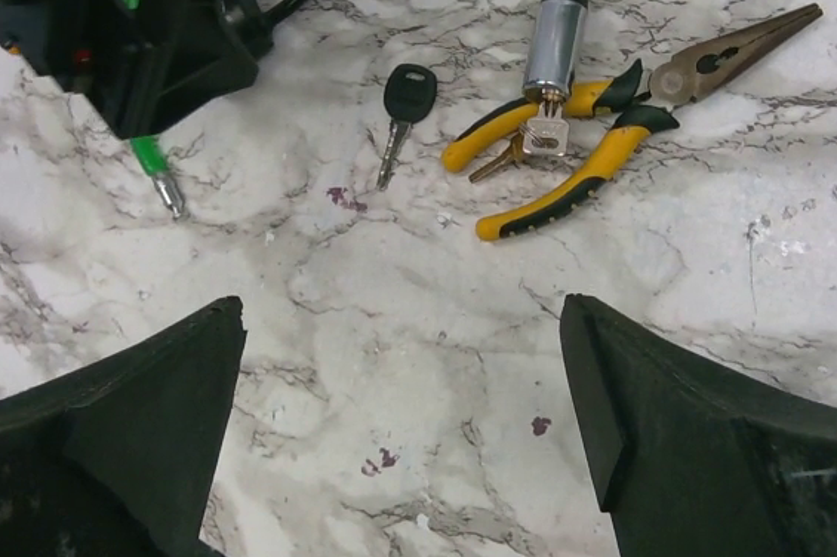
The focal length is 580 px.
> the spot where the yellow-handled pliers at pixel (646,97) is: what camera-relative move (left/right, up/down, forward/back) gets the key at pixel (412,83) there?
right by 9.9 cm, down by 1.7 cm, back by 4.7 cm
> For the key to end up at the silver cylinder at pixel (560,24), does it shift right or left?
right
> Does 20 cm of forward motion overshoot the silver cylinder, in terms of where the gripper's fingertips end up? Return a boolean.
true
